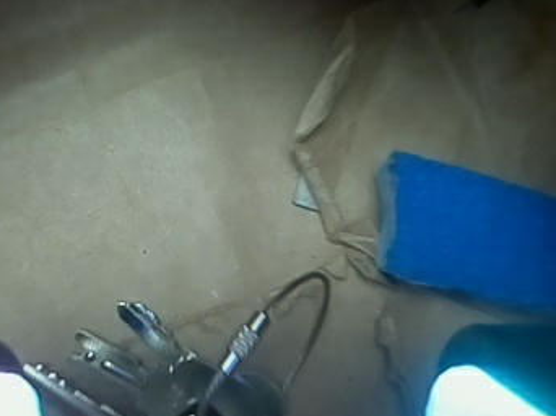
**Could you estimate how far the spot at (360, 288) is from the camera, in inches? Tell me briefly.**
Depth: 5.7 inches.

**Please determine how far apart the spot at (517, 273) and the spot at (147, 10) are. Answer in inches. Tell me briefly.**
Looks like 4.4 inches.

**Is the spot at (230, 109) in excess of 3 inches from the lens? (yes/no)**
yes

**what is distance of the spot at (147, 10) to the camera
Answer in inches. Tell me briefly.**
The depth is 5.4 inches.

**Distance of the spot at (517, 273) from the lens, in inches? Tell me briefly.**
Around 5.0 inches.

